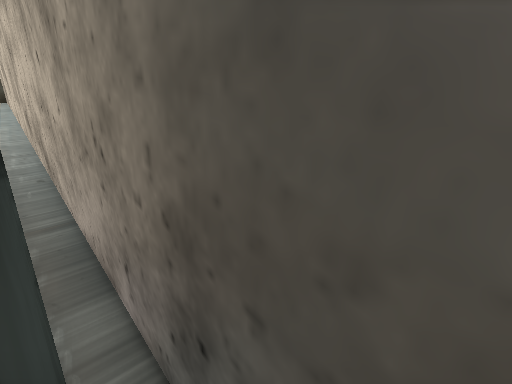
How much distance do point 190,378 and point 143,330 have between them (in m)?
0.149

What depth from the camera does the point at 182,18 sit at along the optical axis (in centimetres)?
16.3

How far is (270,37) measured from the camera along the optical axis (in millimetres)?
119

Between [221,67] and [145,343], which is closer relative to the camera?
[221,67]

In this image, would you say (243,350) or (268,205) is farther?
(243,350)

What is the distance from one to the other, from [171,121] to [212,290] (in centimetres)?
12.4

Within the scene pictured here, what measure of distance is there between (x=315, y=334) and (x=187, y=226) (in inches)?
4.83

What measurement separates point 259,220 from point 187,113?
0.084 meters

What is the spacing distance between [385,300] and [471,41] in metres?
0.084

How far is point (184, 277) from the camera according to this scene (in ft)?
0.827

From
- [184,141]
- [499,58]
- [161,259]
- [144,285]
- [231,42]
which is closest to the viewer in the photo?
[499,58]

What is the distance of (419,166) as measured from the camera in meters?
0.087

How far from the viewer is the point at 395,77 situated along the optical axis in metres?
0.087

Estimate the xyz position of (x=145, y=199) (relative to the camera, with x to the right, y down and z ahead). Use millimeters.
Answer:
(-106, 7, 282)

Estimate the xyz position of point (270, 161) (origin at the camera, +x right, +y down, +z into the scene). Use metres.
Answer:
(0.007, -0.014, 0.136)

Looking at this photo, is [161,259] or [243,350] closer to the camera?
[243,350]

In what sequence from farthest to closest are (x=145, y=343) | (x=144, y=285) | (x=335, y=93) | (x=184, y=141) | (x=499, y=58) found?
1. (x=145, y=343)
2. (x=144, y=285)
3. (x=184, y=141)
4. (x=335, y=93)
5. (x=499, y=58)

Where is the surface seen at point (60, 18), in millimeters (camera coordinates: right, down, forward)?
(-245, -217, 368)

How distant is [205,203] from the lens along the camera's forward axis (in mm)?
193

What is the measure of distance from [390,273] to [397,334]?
0.024 metres

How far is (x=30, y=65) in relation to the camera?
0.677 meters

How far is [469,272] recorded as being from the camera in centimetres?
8.4

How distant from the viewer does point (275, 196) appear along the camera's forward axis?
13.9 centimetres
